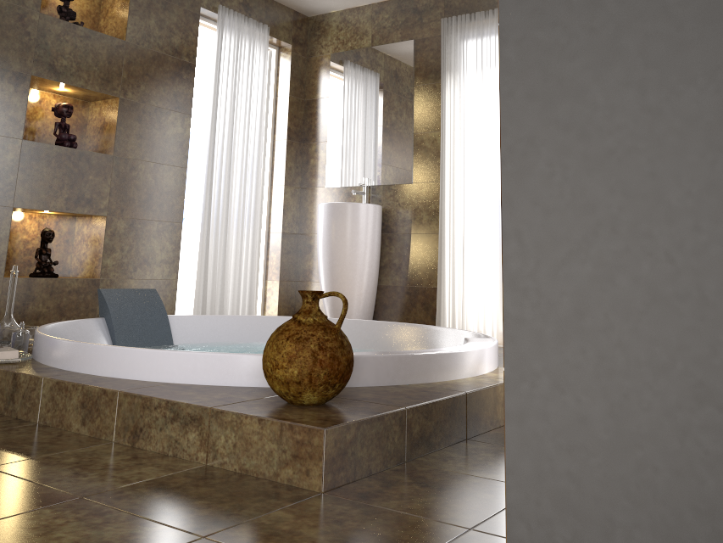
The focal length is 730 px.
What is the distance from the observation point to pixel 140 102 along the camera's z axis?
4.44m

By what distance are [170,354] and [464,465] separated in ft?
2.83

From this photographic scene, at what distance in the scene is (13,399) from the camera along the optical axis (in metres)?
2.28

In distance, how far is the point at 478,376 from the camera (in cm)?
255

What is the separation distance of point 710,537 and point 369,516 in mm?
921

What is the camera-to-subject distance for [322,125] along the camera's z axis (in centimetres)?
569

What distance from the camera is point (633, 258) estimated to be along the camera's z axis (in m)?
0.69

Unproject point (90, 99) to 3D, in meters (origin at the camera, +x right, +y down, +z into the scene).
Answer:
(-1.68, -1.04, 4.39)

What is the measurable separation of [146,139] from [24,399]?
8.40ft

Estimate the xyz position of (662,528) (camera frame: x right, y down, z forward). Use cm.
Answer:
(25, 21, 69)

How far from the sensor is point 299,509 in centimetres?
154

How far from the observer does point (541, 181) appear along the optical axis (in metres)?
0.74

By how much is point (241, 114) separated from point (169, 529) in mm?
4109

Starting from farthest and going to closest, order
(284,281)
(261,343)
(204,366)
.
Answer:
(284,281), (261,343), (204,366)

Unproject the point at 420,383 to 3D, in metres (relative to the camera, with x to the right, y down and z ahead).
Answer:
(0.18, 0.32, 2.33)

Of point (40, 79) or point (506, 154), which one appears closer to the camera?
point (506, 154)

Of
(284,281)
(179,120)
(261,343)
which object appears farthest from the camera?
(284,281)

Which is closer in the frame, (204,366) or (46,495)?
(46,495)

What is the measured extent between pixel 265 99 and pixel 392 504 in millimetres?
4556

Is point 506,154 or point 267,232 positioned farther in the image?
point 267,232

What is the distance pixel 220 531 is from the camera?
1.41m

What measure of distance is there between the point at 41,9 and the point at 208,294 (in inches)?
81.8

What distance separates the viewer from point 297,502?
1.58 meters
